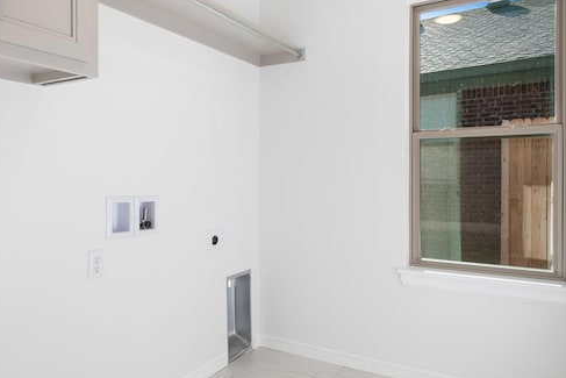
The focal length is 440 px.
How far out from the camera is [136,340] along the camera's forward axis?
2.31 metres

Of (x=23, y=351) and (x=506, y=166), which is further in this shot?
(x=506, y=166)

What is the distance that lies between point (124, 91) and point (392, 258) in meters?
1.86

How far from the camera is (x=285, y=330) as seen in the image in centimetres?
323

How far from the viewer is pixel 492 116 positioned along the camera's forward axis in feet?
8.55

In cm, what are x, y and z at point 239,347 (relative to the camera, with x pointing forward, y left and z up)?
(316, 30, -111)

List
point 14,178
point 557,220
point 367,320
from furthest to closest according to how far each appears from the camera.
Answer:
point 367,320
point 557,220
point 14,178

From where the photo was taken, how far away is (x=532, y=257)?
254 centimetres

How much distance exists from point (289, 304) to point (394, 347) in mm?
762

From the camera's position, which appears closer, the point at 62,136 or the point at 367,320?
the point at 62,136

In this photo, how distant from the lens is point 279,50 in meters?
3.03

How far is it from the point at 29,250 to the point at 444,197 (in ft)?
7.37

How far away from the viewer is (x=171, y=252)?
98.7 inches

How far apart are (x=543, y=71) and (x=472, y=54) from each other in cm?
39

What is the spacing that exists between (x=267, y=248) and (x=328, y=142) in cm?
90

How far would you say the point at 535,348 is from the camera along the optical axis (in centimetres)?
247

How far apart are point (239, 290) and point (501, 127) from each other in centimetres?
199

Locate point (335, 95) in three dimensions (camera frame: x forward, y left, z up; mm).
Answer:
(2959, -348, 622)

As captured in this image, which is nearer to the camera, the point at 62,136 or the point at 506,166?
the point at 62,136

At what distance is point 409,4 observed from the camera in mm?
2738

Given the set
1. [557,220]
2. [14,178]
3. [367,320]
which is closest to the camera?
[14,178]

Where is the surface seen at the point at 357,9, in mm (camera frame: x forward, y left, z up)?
(2870, -483, 1166)

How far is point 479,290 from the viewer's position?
2.58 m
